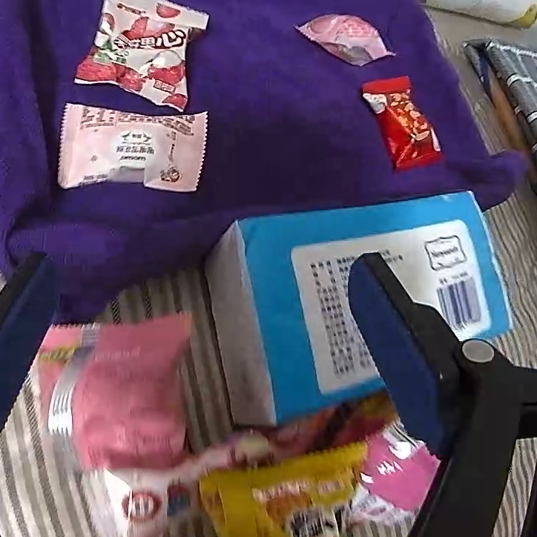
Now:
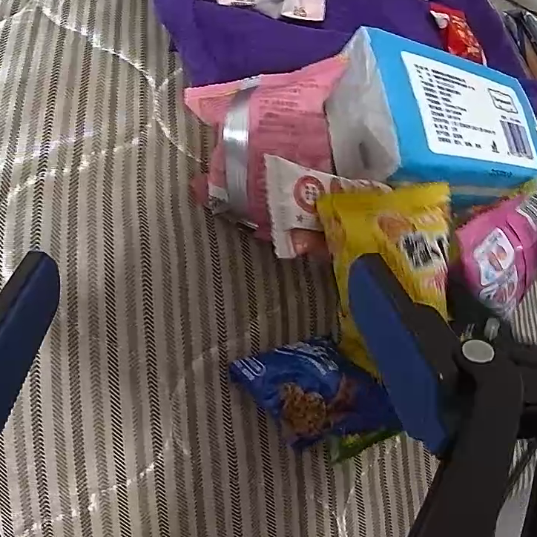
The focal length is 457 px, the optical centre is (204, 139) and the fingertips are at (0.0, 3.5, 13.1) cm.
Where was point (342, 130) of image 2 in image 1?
[226, 345]
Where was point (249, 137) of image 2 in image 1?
[76, 435]
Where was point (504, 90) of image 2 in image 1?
[449, 230]
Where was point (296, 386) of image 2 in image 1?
out of view
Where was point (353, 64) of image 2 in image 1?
[228, 273]
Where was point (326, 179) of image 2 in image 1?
[164, 484]
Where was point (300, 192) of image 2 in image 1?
[129, 507]
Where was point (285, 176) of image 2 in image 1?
[111, 491]
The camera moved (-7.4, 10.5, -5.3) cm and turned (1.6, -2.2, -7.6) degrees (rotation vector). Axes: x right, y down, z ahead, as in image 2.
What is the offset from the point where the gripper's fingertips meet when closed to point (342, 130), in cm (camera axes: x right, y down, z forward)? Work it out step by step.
In image 1: (226, 345)
Lens distortion: large, but it has little effect on this depth
Without the rotation = (226, 345) rotated by (-1.6, 2.2, 7.6) degrees = (215, 363)
Parallax in y = 363 − 130 = 233 px
Pixels from centre = 363 − 139 = 224 px
Depth = (focal length × move down − pixels from centre × move ahead) / parallax = (457 × 10.5 − 224 × (-5.3)) / 233 = (4798.5 − (-1187.2)) / 233 = 5985.7 / 233 = 25.7 cm
Right of the camera ≈ 8.0 cm
Down from the camera ≈ -0.5 cm
Offset = (right, down, depth) − fingertips = (8.0, -0.5, 25.7) − (0.0, 3.5, 13.1) = (8.0, -4.0, 12.6) cm
Would the fingertips close on that exact spot? no
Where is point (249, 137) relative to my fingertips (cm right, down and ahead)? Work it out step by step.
In image 1: (76, 435)
Lens distortion: too large to triangulate
Depth by eye ≈ 18.5 cm
Right of the camera = (x − centre x) × depth / focal length = (249 − 204) × 18.5 / 457 = 1.8 cm
Down from the camera = (y − centre y) × depth / focal length = (137 − 139) × 18.5 / 457 = -0.1 cm
Offset = (right, down, depth) − fingertips = (1.8, -0.1, 18.5) − (0.0, 3.5, 13.1) = (1.8, -3.6, 5.4) cm
Would the fingertips close on that exact spot? no
